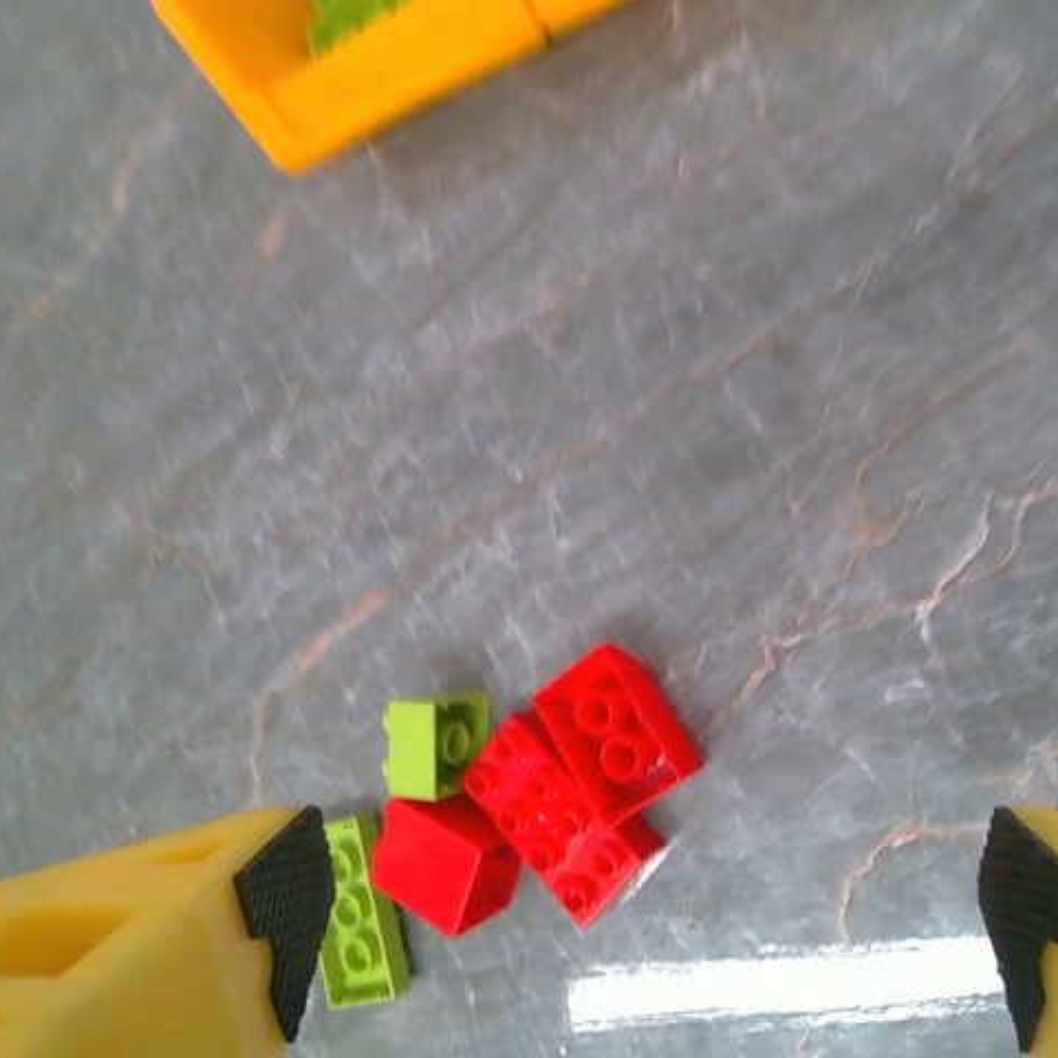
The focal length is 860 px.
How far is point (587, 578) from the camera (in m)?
0.296
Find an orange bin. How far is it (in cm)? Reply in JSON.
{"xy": [300, 104], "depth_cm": 31.2}
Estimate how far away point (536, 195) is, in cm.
31.5
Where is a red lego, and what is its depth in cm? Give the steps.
Pixel: (585, 860)
Edge pixels: (486, 747), (623, 884)
Size in the image = sqrt((623 - 486)**2 + (884 - 747)**2) = 194 px
Actual size ~ 6.1 cm
Distance = focal length * actual size / size in the image = 860 * 6.1 / 194 = 27.0 cm
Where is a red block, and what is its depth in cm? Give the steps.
Pixel: (444, 860)
Edge pixels: (386, 806), (493, 913)
Size in the image = sqrt((493 - 386)**2 + (913 - 806)**2) = 151 px
Actual size ~ 5.1 cm
Distance = focal length * actual size / size in the image = 860 * 5.1 / 151 = 29.0 cm
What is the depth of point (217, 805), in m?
0.361
